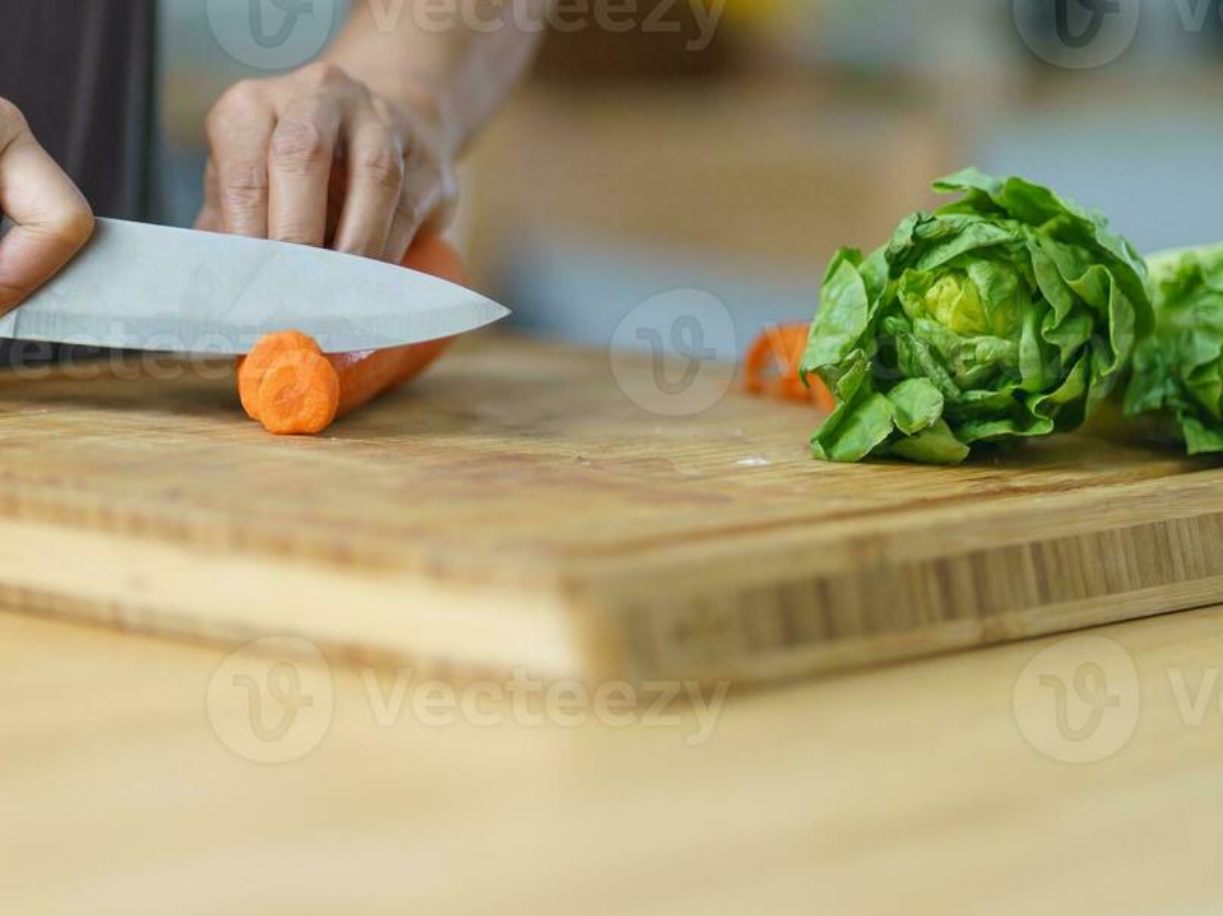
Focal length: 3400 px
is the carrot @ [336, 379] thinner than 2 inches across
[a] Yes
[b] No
[a]
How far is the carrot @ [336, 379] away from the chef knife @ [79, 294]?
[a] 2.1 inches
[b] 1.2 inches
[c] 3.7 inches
[c]
